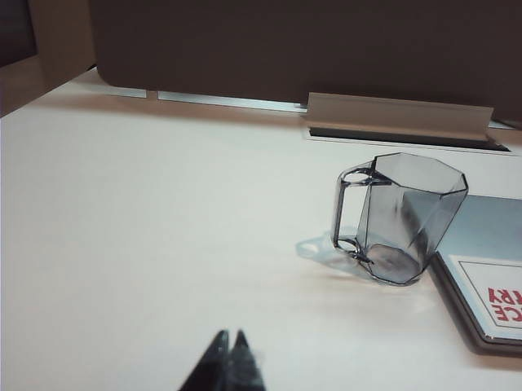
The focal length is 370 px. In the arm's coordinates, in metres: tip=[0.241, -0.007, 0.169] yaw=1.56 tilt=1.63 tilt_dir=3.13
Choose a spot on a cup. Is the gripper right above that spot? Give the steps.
Cup: pixel (416, 193)
Where the gripper would land: below the picture
Error right in the picture ≈ 0.126 m
Error up in the picture ≈ 0.193 m
Picture right, in the arm's axes = (cos(yaw), sin(yaw)) = (cos(1.56), sin(1.56)) = (0.011, 1.000)
Picture up, in the arm's axes = (-sin(yaw), cos(yaw)) = (-1.000, 0.011)
Move = error right × picture right + error up × picture up = 0.126 × (0.011, 1.000) + 0.193 × (-1.000, 0.011) = (-0.192, 0.128) m
Target = tip + move = (0.241, -0.007) + (-0.192, 0.128) = (0.049, 0.121) m
Length of the move = √((-0.192)² + 0.128²) = 0.231 m
Lined up (within 0.02 m)? 0.231 ≥ 0.02, so no
